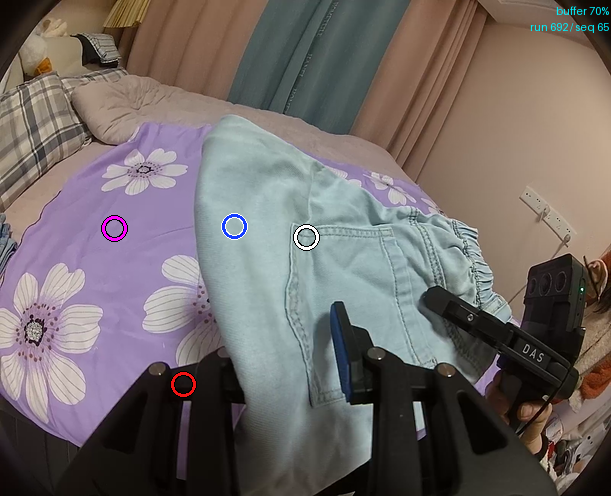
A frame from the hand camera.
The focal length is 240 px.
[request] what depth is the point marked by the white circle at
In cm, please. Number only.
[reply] 13.5
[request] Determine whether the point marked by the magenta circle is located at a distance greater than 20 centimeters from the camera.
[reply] Yes.
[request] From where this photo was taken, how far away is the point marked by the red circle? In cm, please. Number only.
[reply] 6.2
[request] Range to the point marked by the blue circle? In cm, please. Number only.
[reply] 9.7
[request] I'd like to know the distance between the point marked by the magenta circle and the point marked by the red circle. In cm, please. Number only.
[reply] 41.0
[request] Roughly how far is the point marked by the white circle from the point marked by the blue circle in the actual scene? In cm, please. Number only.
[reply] 4.9
